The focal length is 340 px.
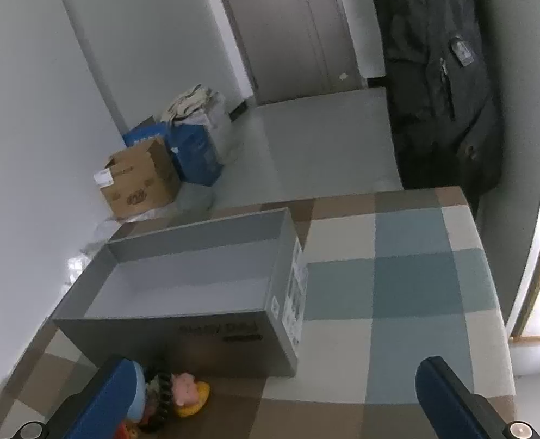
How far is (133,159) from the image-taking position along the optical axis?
44.60 inches

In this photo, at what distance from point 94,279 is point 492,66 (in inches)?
20.55

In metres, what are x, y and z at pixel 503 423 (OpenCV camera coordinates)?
(0.058, 0.048, 0.056)

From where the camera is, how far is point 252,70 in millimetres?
2462

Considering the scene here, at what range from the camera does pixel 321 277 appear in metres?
0.260

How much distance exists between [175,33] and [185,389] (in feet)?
6.849

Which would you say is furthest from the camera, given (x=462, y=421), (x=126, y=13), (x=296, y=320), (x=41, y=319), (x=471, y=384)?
(x=126, y=13)

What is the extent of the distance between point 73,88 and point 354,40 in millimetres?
1841

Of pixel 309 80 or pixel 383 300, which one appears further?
pixel 309 80

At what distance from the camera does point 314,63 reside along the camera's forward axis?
2292mm

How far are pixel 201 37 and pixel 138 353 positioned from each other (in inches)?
90.26

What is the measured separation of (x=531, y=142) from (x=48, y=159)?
4.345 ft

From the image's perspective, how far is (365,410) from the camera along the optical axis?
15.8 centimetres

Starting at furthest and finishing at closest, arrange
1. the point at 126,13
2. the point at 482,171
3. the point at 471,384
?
the point at 126,13, the point at 482,171, the point at 471,384

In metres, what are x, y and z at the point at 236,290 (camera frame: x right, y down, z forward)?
(-0.028, 0.058, 0.273)

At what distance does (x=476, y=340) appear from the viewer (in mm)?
167

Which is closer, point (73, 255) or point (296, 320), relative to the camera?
point (296, 320)

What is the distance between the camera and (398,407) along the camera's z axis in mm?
152

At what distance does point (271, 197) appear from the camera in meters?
1.302

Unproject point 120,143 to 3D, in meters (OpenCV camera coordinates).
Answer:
(-0.654, -0.348, 1.359)

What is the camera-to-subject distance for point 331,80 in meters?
2.330

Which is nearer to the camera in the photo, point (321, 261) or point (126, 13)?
point (321, 261)

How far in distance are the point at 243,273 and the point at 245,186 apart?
119.3 centimetres
